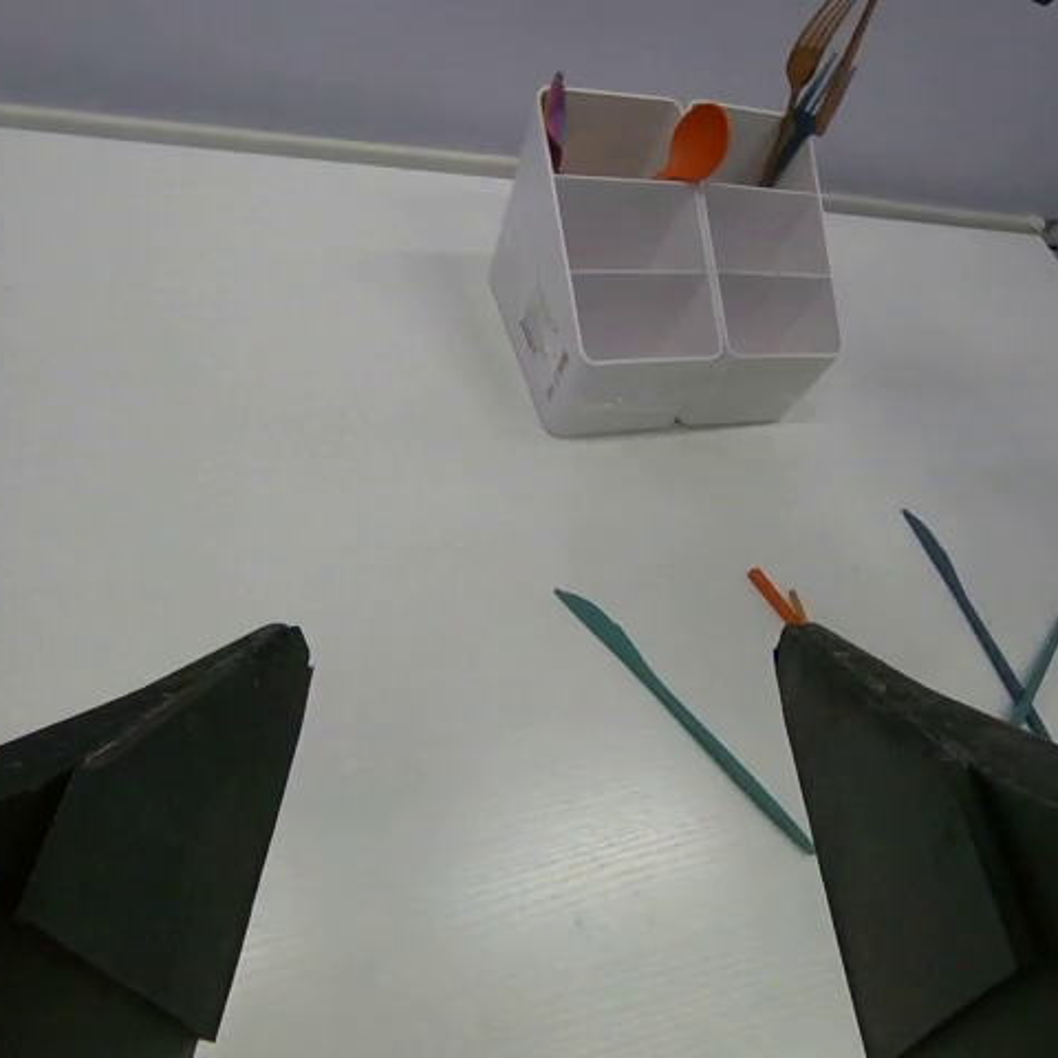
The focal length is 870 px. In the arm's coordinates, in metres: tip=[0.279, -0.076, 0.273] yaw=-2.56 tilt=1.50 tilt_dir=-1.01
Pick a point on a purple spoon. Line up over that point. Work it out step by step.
Purple spoon: pixel (556, 111)
Spot straight below the gripper: (369, 924)
Gap right in the picture ≈ 0.036 m
Gap up in the picture ≈ 0.397 m
Picture right, in the arm's axes = (cos(yaw), sin(yaw)) = (cos(-2.56), sin(-2.56)) = (-0.836, -0.549)
Picture up, in the arm's axes = (-sin(yaw), cos(yaw)) = (0.549, -0.836)
Move = gap right · picture right + gap up · picture up = 0.036 · (-0.836, -0.549) + 0.397 · (0.549, -0.836) = (0.188, -0.352) m
Goal = tip + move = (0.279, -0.076) + (0.188, -0.352) = (0.467, -0.428) m
Length of the move = √(0.188² + (-0.352)²) = 0.399 m
Already lined up (within 0.02 m)? 0.399 ≥ 0.02, so no
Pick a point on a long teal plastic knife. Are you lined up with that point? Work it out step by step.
Long teal plastic knife: pixel (684, 719)
Spot straight below the gripper: (369, 924)
Gap right in the picture ≈ 0.151 m
Gap up in the picture ≈ 0.109 m
Picture right, in the arm's axes = (cos(yaw), sin(yaw)) = (cos(-2.56), sin(-2.56)) = (-0.836, -0.549)
Picture up, in the arm's axes = (-sin(yaw), cos(yaw)) = (0.549, -0.836)
Move = gap right · picture right + gap up · picture up = 0.151 · (-0.836, -0.549) + 0.109 · (0.549, -0.836) = (-0.066, -0.174) m
Goal = tip + move = (0.279, -0.076) + (-0.066, -0.174) = (0.213, -0.250) m
Length of the move = √((-0.066)² + (-0.174)²) = 0.186 m
Lined up (within 0.02 m)? 0.186 ≥ 0.02, so no
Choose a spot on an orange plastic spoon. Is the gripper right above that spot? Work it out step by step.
Orange plastic spoon: pixel (693, 142)
Spot straight below the gripper: (369, 924)
Gap right in the picture ≈ 0.118 m
Gap up in the picture ≈ 0.401 m
Picture right, in the arm's axes = (cos(yaw), sin(yaw)) = (cos(-2.56), sin(-2.56)) = (-0.836, -0.549)
Picture up, in the arm's axes = (-sin(yaw), cos(yaw)) = (0.549, -0.836)
Move = gap right · picture right + gap up · picture up = 0.118 · (-0.836, -0.549) + 0.401 · (0.549, -0.836) = (0.122, -0.400) m
Goal = tip + move = (0.279, -0.076) + (0.122, -0.400) = (0.401, -0.476) m
Length of the move = √(0.122² + (-0.400)²) = 0.418 m
Lined up (within 0.02 m)? 0.418 ≥ 0.02, so no
